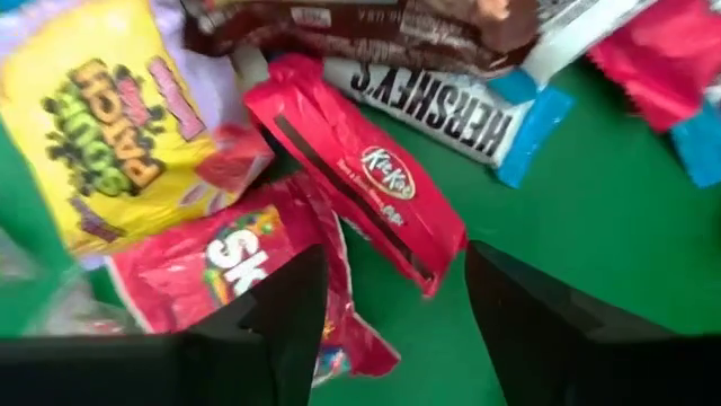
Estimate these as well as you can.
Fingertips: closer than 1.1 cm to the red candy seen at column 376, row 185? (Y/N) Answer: N
